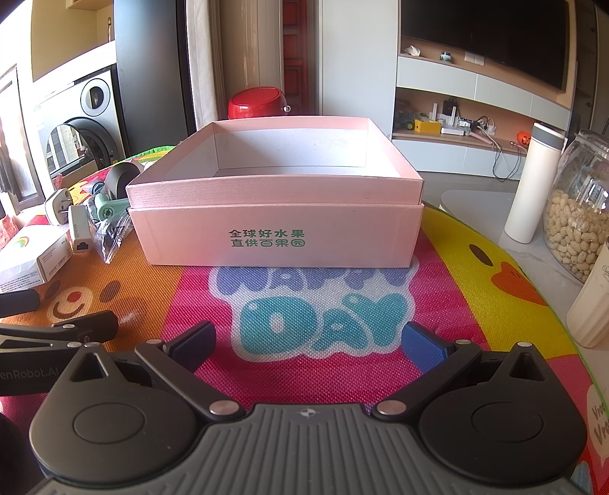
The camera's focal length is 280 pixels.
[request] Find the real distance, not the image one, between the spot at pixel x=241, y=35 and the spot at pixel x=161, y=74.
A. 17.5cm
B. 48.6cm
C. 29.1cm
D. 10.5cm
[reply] B
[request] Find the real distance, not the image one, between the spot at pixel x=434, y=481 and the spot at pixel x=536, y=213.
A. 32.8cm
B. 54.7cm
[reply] B
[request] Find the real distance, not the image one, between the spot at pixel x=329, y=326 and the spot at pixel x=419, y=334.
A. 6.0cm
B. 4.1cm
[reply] A
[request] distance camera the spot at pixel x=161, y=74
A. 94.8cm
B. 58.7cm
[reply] A
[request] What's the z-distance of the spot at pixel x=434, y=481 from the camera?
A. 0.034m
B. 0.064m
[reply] A
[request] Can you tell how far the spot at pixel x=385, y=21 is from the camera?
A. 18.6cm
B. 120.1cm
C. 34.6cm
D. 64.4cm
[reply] B
